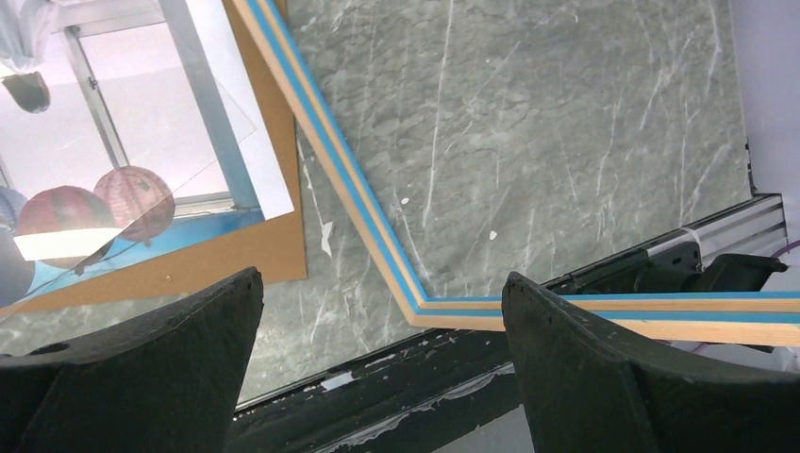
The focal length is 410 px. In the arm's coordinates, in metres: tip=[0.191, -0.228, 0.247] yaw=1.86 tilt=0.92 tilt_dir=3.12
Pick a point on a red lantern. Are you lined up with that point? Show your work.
Red lantern: at (134, 192)
Going straight down, the gripper lands at: (297, 242)
Gap right in the image ≈ -0.127 m
Gap up in the image ≈ 0.041 m
Image right, in the arm's axes = (cos(yaw), sin(yaw)) = (cos(1.86), sin(1.86)) = (-0.285, 0.958)
Image up, in the arm's axes = (-sin(yaw), cos(yaw)) = (-0.958, -0.285)
Move = gap right × image right + gap up × image up = -0.127 × (-0.285, 0.958) + 0.041 × (-0.958, -0.285) = (-0.003, -0.133) m
Goal = tip + move = (0.191, -0.228) + (-0.003, -0.133) = (0.188, -0.361) m
Length of the move = √((-0.003)² + (-0.133)²) = 0.133 m
Lined up (within 0.02 m)? 0.133 ≥ 0.02, so no
